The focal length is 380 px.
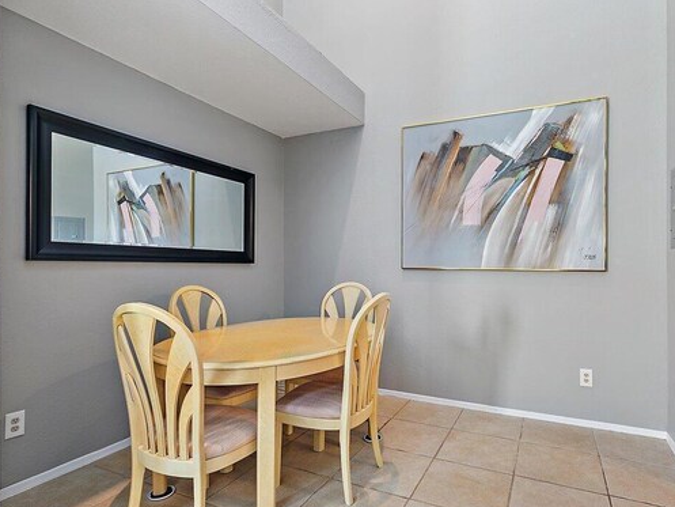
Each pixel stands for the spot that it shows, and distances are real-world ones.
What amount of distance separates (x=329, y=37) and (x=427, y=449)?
3454 millimetres

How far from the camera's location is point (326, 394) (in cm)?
195

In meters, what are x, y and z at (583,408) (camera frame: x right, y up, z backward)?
(1.69, -1.06, -2.44)

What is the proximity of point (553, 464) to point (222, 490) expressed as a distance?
1763 millimetres

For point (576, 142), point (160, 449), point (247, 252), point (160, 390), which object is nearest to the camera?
point (160, 449)

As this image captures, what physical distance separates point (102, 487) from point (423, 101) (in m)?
3.23

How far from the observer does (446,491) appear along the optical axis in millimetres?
1783

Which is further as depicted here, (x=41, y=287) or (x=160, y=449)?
(x=41, y=287)

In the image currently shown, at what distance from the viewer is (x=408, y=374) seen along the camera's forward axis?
3074 millimetres

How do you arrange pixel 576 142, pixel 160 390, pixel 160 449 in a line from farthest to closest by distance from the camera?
pixel 576 142
pixel 160 390
pixel 160 449

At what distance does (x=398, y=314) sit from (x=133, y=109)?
2.33 metres

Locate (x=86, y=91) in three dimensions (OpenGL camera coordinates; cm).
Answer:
(-139, 90, -230)

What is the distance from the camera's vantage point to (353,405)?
1.82 m

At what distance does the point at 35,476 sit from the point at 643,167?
3854 mm

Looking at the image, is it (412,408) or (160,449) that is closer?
(160,449)

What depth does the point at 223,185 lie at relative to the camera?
3151 millimetres

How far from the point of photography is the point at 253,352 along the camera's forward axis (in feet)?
5.65

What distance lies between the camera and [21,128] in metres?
2.04

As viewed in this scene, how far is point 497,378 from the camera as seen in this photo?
2.71m

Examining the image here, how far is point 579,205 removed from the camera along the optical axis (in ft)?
8.01

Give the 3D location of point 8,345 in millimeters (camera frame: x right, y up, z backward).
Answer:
(-1546, -442, -1952)

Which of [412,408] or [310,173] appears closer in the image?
[412,408]

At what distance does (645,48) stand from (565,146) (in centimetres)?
74
